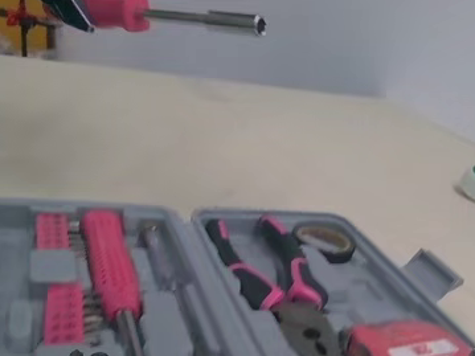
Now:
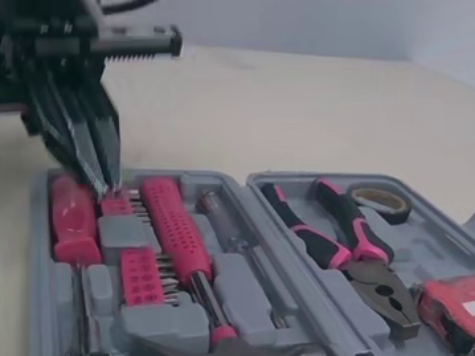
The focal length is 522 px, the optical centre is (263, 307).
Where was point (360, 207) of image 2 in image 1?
[303, 246]
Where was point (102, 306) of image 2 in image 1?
[18, 344]
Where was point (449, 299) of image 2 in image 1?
[375, 344]
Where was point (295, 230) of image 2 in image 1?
[233, 269]
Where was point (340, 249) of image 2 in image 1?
[273, 290]
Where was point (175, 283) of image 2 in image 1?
[99, 322]
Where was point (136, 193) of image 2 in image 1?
[76, 226]
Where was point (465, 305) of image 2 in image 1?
[390, 350]
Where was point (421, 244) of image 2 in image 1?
[361, 284]
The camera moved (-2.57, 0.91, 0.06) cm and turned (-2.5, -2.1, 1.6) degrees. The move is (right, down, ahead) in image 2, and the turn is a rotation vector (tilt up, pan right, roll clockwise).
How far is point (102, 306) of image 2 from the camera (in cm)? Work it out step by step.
Same point in image 1: (18, 344)
Lens distortion: small
With the camera's turn undone = (18, 344) rotated by (2.5, 2.1, -1.6) degrees = (42, 327)
Shift in x = 42 - 102 = -60 px
Pixels from centre = 42 - 263 = -221 px
Depth = (focal length × move right - pixels from centre × move ahead) / shift = (522 × (-2.57) - (-221) × 0.06) / (-60) = (-1341.54 - (-13.26)) / (-60) = -1328.28 / (-60) = 22.1 cm
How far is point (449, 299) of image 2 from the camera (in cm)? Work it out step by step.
Same point in image 1: (375, 344)
Lens distortion: small
With the camera's turn undone = (375, 344) rotated by (2.5, 2.1, -1.6) degrees = (396, 318)
Shift in x = 396 - 449 = -53 px
Pixels from centre = 396 - 263 = 133 px
Depth = (focal length × move right - pixels from centre × move ahead) / shift = (522 × (-2.57) - 133 × 0.06) / (-53) = (-1341.54 - 7.98) / (-53) = -1349.52 / (-53) = 25.5 cm
